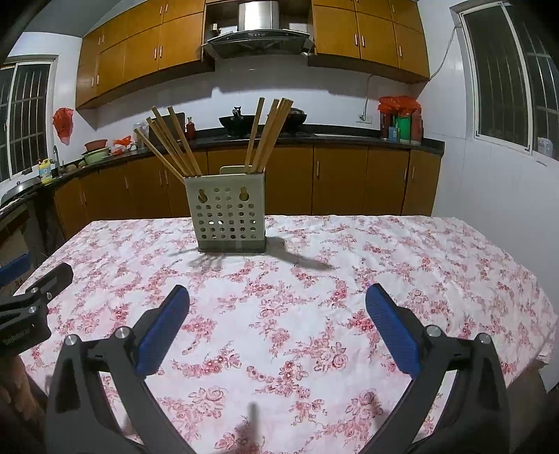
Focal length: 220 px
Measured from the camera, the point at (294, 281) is 31 centimeters away.
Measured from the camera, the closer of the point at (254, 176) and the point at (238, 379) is the point at (238, 379).
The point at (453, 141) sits 120 centimeters from the camera.
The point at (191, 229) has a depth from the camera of 46 centimeters.
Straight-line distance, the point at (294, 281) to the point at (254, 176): 17 centimeters.
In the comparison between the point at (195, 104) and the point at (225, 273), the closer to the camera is the point at (225, 273).
